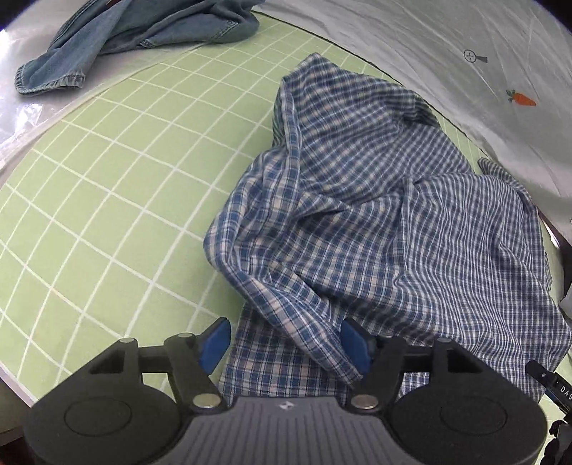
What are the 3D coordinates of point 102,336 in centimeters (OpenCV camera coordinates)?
(-12.9, 5.4, 15.0)

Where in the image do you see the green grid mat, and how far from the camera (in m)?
(107,196), 0.182 m

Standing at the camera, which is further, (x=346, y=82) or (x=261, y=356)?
(x=346, y=82)

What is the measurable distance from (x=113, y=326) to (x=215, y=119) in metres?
0.21

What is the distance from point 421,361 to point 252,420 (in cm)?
6.5

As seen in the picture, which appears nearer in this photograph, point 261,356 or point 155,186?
point 261,356

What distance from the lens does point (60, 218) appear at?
16.2 cm

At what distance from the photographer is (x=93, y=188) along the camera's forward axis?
0.18 metres

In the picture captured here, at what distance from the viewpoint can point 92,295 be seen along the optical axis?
0.16 meters

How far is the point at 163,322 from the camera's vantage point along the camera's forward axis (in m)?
0.17

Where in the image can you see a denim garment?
(143, 32)

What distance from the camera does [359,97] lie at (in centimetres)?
23.7

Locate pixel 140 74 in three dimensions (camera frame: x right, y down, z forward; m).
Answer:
(-0.178, -0.226, 0.232)

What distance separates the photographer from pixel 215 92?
0.25m

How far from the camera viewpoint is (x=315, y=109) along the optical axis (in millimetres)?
220

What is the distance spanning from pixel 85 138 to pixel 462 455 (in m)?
0.32

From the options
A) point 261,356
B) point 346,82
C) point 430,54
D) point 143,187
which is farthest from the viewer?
point 430,54

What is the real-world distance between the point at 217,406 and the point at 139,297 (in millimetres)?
141

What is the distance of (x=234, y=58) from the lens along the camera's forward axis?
0.29m
